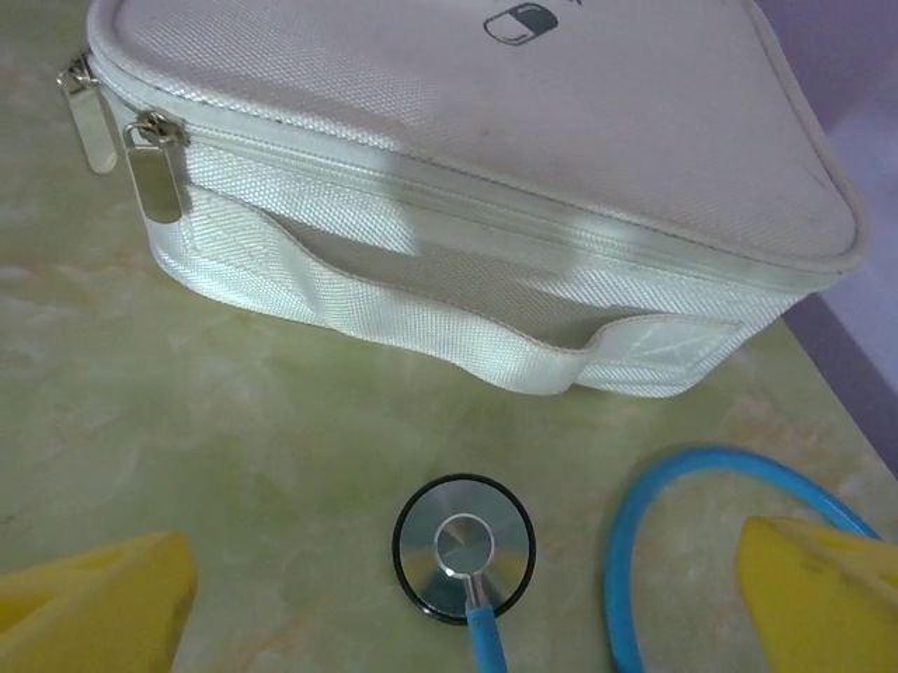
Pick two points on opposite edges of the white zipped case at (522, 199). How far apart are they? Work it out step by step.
True size ≈ 23.9 cm
Opposite edges: (138, 199), (856, 199)
Apparent size = 856 - 138 = 718 px
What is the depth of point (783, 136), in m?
0.207
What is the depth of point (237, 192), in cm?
15.8
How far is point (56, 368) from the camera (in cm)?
18.5
